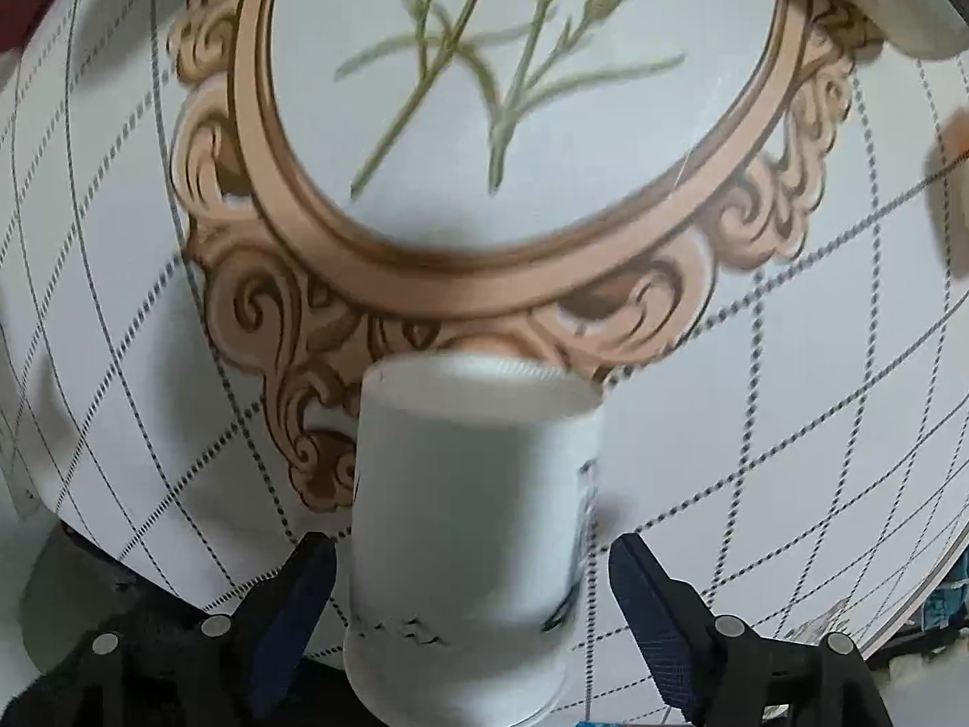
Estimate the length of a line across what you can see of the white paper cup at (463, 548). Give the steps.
Physical span: about 5.5 cm
Edge pixels: (352, 538), (584, 560)
Apparent span = sqrt((584 - 352)^2 + (560 - 538)^2) = 233 px
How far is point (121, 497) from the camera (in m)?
0.16
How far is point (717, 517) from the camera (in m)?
0.14
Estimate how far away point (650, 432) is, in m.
0.12
